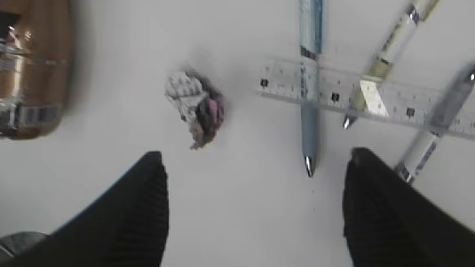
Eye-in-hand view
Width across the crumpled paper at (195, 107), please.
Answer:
3.4cm
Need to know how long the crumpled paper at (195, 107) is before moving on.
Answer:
5.3cm
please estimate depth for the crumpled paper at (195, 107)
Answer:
30.1cm
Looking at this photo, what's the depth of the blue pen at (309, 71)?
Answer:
30.2cm
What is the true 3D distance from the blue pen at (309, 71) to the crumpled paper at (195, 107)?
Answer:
8.3cm
